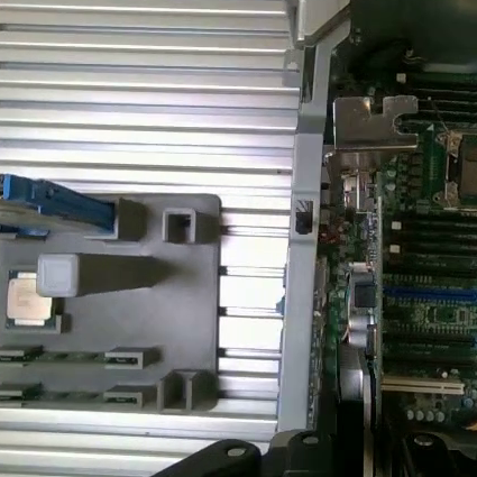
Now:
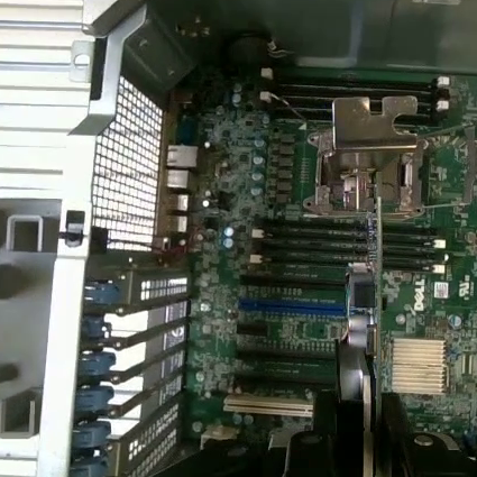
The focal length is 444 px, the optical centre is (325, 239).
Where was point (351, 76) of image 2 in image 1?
[475, 81]
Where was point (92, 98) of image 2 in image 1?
[303, 101]
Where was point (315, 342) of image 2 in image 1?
[445, 326]
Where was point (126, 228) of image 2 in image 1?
hidden
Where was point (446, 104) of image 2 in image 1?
out of view
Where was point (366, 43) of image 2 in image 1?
out of view
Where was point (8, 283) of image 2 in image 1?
[150, 272]
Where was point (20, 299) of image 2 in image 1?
[161, 287]
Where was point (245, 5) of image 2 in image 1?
[408, 17]
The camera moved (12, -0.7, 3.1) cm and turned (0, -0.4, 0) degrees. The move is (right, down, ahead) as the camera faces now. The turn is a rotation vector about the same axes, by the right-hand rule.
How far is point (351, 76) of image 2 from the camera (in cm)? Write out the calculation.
Match in image 1: (475, 81)
Lens distortion: small
Corrected for the turn = (475, 81) rotated by (0, 0.4, 0) degrees = (478, 81)
Parallax in x = 478 − 351 = 127 px
Pixels from centre = 478 − 325 = 153 px
Depth = (focal length × move right − pixels from centre × move ahead) ÷ parallax = (444 × 12 − 153 × 3.1) ÷ 127 = (5328 − 474.3) ÷ 127 = 4853.7 ÷ 127 = 38.2 cm
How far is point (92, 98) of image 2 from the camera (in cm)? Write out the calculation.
Match in image 1: (303, 101)
Lens distortion: small
Corrected for the turn = (303, 101) rotated by (0, 0.4, 0) degrees = (306, 101)
Parallax in x = 306 − 92 = 214 px
Pixels from centre = 306 − 325 = -19 px
Depth = (focal length × move right − pixels from centre × move ahead) ÷ parallax = (444 × 12 − (-19) × 3.1) ÷ 214 = (5328 − (-58.9)) ÷ 214 = 5386.9 ÷ 214 = 25.2 cm
